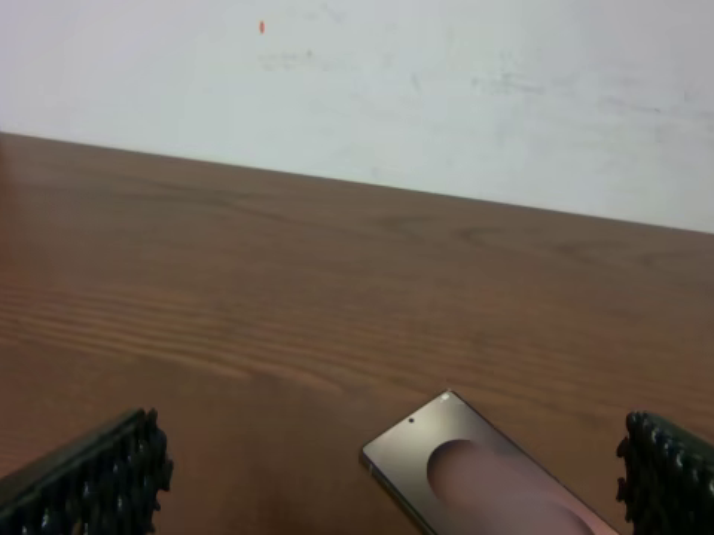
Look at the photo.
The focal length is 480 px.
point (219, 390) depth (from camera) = 31.6 cm
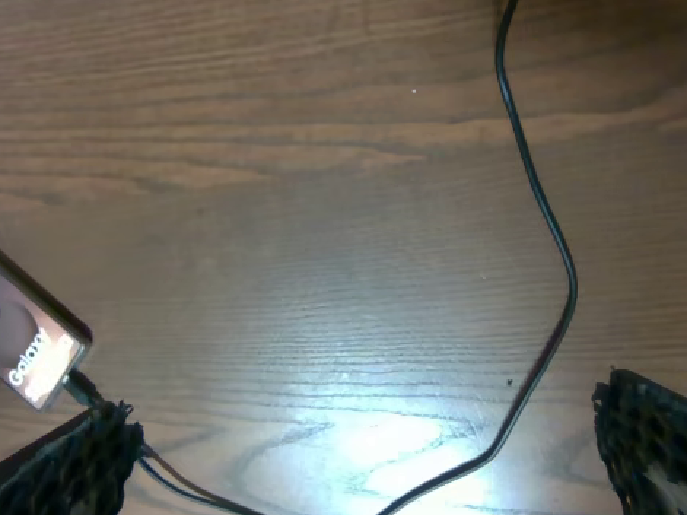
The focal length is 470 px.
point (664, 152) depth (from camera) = 28.0 cm
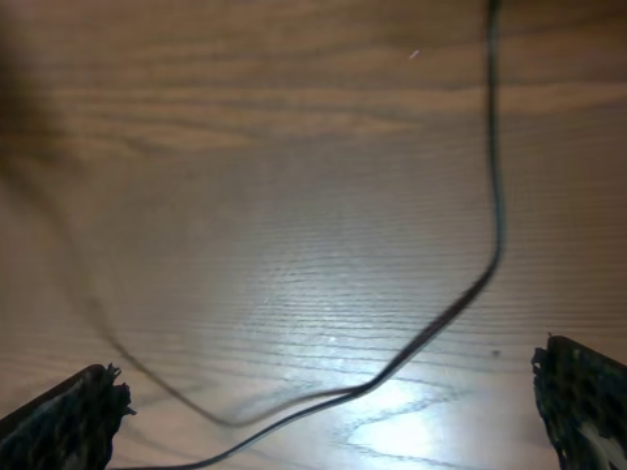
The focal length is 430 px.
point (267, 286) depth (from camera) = 30.7 cm
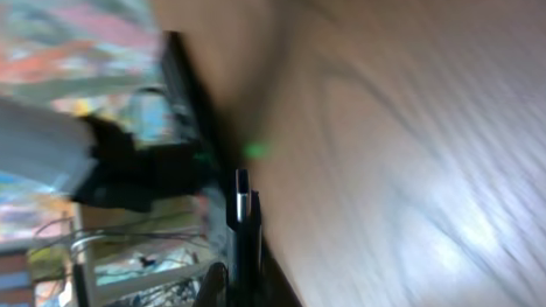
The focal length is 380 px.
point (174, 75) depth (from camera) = 49.1 cm
